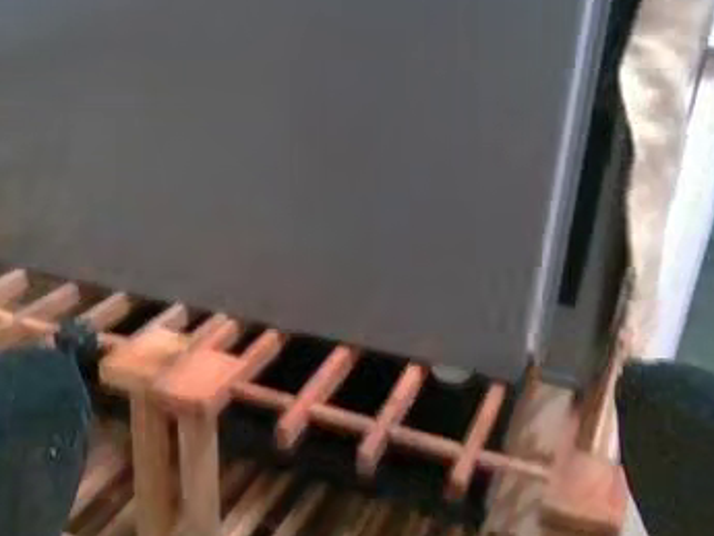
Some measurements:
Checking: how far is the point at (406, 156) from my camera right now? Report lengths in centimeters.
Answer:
about 46.5 centimeters
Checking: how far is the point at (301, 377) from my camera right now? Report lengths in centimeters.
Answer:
about 53.0 centimeters
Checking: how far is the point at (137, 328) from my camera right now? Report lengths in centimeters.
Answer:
about 57.4 centimeters
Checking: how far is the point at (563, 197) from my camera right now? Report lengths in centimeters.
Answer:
about 44.6 centimeters
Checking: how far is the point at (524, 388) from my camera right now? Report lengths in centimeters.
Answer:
about 50.1 centimeters
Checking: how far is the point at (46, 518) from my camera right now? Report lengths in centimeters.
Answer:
about 8.4 centimeters
